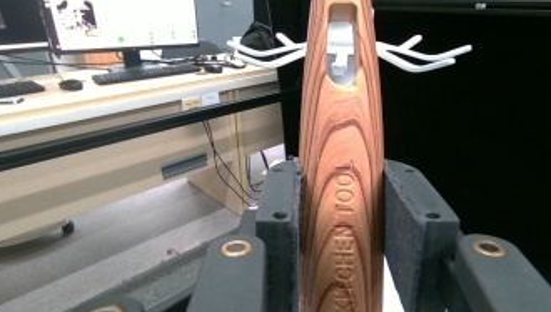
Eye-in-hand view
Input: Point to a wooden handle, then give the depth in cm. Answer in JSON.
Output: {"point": [341, 221], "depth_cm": 9.4}
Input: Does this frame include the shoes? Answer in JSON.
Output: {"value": false}
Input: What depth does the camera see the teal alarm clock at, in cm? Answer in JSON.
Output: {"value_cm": null}
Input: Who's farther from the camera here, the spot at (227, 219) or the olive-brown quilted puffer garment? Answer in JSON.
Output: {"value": null}
